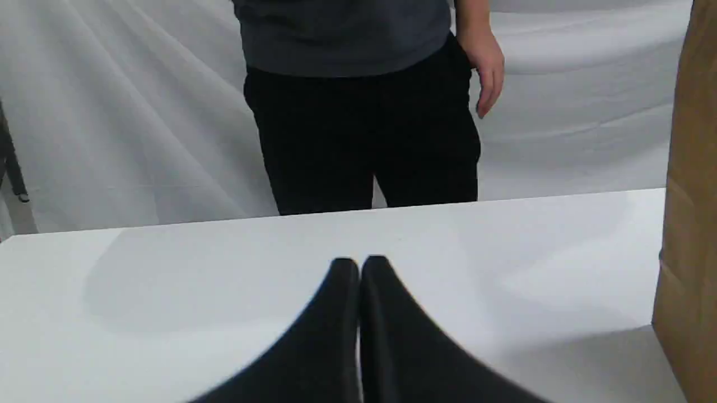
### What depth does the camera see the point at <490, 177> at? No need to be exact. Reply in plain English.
In this image, the depth of the point at <490, 177> is roughly 1295 millimetres.

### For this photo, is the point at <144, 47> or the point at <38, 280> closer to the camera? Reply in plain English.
Between the point at <144, 47> and the point at <38, 280>, the one that comes first in depth is the point at <38, 280>.

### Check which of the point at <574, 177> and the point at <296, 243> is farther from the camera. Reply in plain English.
Comparing how far the point at <574, 177> and the point at <296, 243> are from the camera, the farther is the point at <574, 177>.

